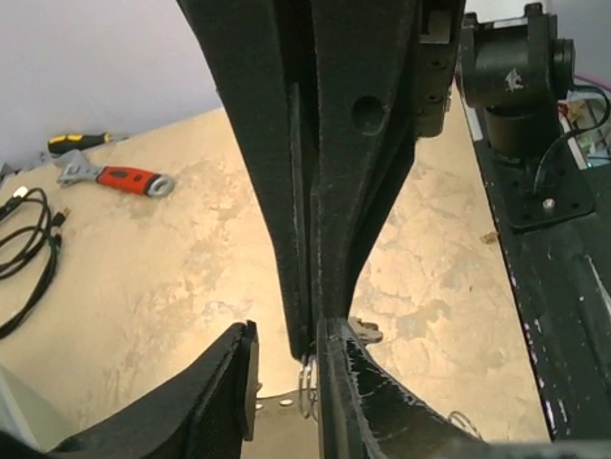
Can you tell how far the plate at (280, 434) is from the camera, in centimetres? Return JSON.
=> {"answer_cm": 44.5}
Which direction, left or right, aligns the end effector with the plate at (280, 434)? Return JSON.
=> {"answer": "left"}
